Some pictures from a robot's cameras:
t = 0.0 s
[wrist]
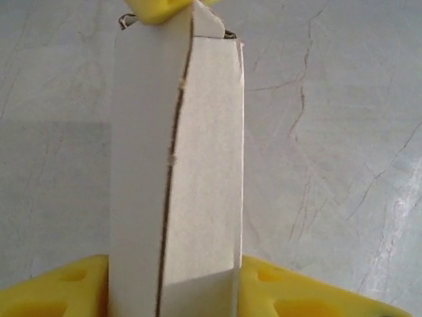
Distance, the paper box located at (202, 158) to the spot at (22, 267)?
16.8 centimetres.

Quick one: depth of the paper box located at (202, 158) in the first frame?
7.2 centimetres.

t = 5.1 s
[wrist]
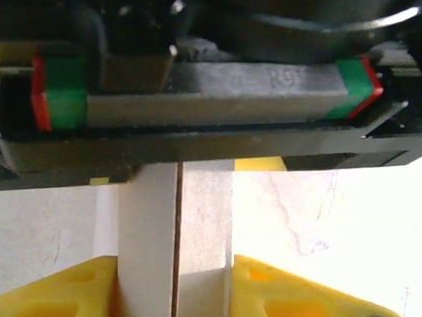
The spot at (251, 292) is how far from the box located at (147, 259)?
2.0 centimetres.

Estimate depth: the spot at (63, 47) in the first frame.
21.3 centimetres.

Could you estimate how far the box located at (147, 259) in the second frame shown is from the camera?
7.6 centimetres.

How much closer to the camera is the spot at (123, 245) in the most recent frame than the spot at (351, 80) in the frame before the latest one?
14.3 centimetres.

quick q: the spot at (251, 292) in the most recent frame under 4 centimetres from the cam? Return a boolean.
False

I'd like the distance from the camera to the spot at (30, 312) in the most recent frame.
7.0 centimetres.

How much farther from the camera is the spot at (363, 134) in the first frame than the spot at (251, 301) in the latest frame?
15.0 centimetres.

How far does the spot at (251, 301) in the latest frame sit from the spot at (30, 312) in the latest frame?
4.0 centimetres.

